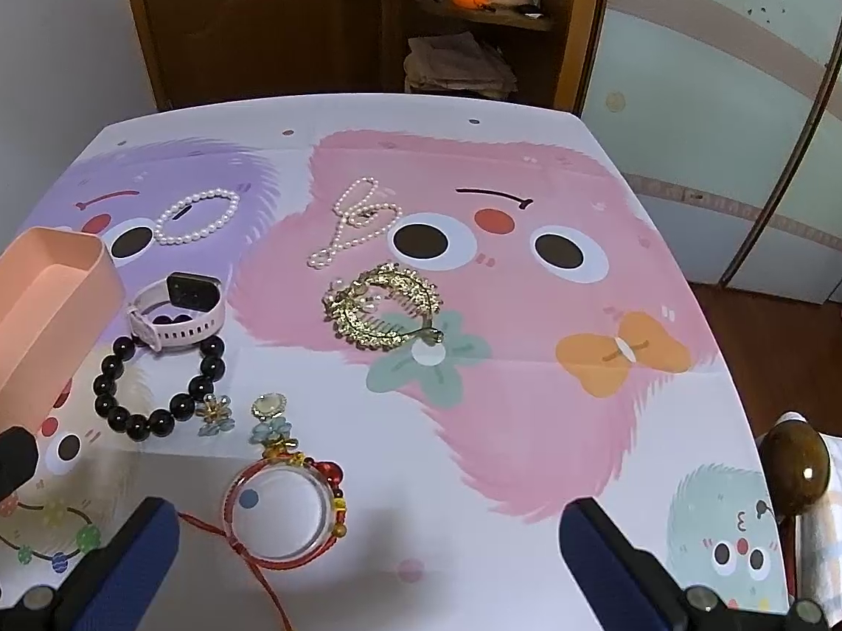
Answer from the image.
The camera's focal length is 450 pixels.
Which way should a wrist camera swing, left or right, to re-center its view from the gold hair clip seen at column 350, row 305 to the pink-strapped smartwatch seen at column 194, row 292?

Left.

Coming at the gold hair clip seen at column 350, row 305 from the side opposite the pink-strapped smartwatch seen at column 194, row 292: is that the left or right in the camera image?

Right.

